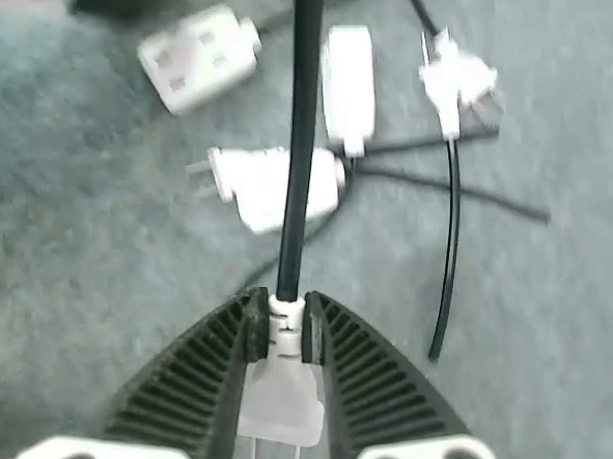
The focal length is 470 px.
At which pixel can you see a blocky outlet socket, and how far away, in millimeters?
(200,58), 241 millimeters

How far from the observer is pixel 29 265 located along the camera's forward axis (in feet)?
0.746

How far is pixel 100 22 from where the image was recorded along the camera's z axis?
23.7 centimetres

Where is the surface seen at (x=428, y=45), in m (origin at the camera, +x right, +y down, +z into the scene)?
(0.073, -0.110, 0.280)

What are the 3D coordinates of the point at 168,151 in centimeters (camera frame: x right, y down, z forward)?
(-7.2, -4.0, 24.4)

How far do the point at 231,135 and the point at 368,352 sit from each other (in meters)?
0.176

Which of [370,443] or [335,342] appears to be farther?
[335,342]

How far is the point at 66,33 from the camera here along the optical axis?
23.3 cm

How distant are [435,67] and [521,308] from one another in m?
0.155

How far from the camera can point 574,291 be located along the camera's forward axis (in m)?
0.300

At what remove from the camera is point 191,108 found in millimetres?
247

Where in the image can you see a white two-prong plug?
(280,400)

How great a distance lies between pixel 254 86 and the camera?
255mm

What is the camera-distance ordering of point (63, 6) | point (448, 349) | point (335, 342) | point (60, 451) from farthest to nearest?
1. point (448, 349)
2. point (63, 6)
3. point (335, 342)
4. point (60, 451)

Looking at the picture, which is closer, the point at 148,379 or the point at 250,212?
the point at 148,379

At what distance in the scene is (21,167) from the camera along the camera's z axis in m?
0.227

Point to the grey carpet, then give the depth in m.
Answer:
[82, 292], 0.233 m

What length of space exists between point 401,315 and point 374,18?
173 millimetres

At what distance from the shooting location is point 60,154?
0.231 m

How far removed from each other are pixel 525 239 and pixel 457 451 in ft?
0.802
